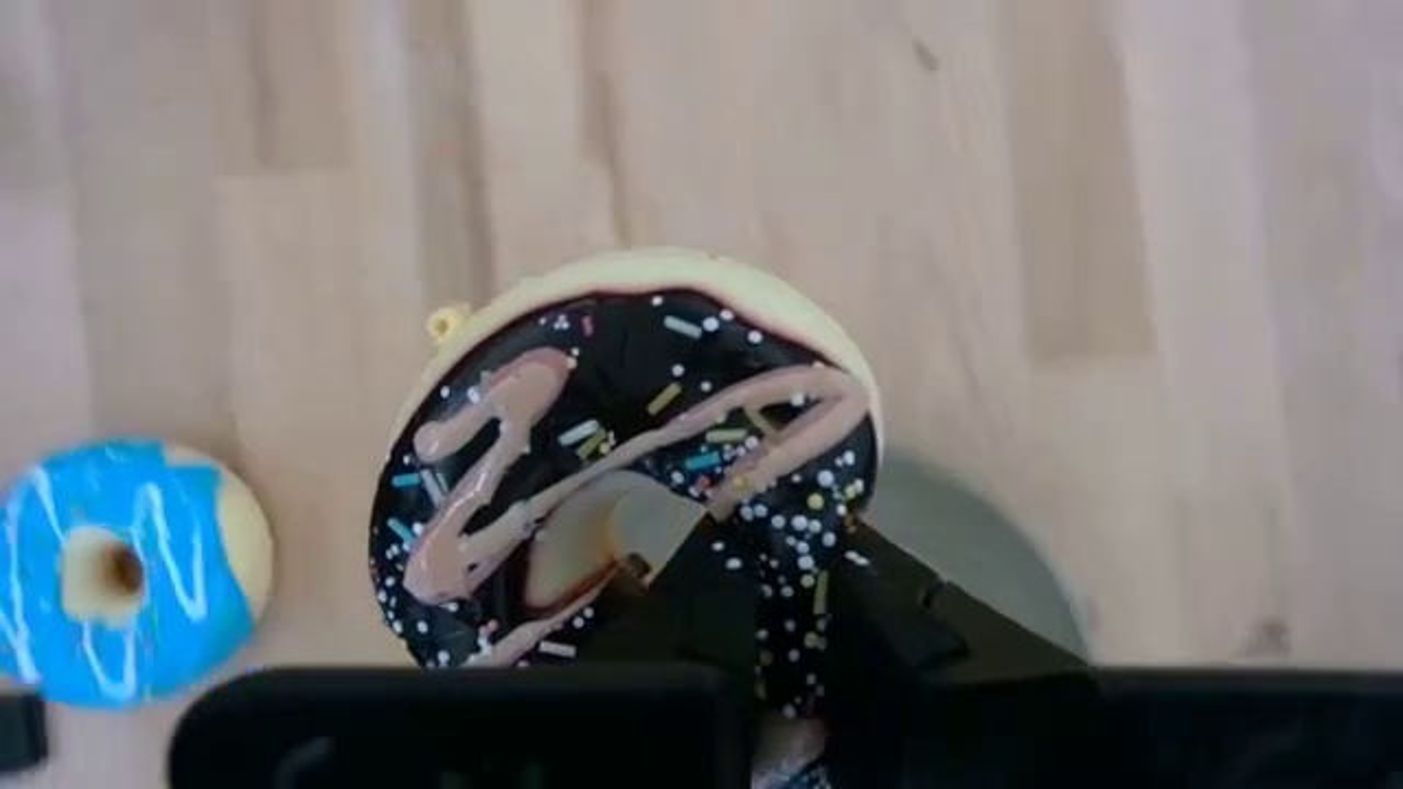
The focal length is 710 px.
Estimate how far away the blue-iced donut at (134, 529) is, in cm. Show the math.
True size ≈ 7.9 cm
Opposite edges: (135, 441), (135, 704)
Size in pixels = 704 - 441 = 263 px
Depth = focal length × true size / size in pixels = 710 × 7.9 / 263 = 21.3 cm
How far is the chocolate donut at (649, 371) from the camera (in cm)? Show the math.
True size ≈ 6.4 cm
Opposite edges: (397, 436), (866, 501)
Size in pixels = √((866 - 397)² + (501 - 436)²) = 473 px
Depth = focal length × true size / size in pixels = 710 × 6.4 / 473 = 9.6 cm
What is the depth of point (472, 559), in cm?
9.7
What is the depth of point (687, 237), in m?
0.245
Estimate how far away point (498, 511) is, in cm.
9.5
